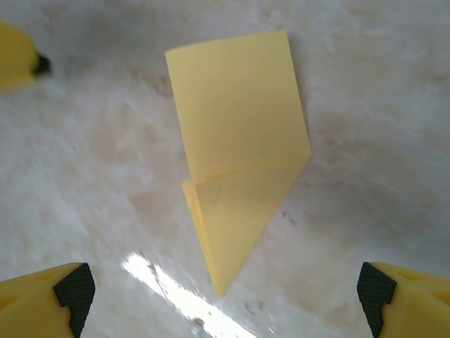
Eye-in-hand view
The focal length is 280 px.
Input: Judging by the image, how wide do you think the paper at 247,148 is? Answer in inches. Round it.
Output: The paper at 247,148: about 4 inches.
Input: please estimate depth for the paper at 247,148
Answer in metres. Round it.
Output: 0.21 metres.
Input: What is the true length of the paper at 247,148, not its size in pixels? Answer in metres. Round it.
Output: It's about 0.16 metres long.
